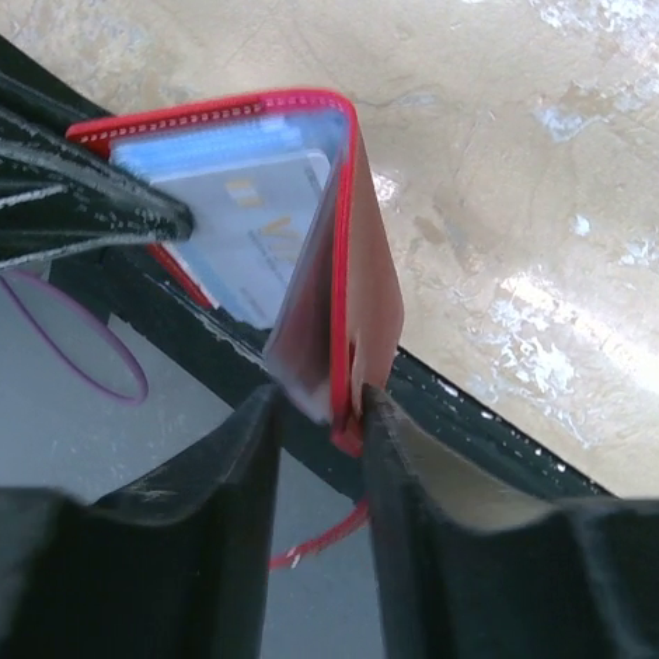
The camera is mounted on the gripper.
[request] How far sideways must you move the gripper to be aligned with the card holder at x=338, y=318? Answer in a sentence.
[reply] For the fingers to line up with the card holder at x=338, y=318, the hand should shift 0.2 in right.
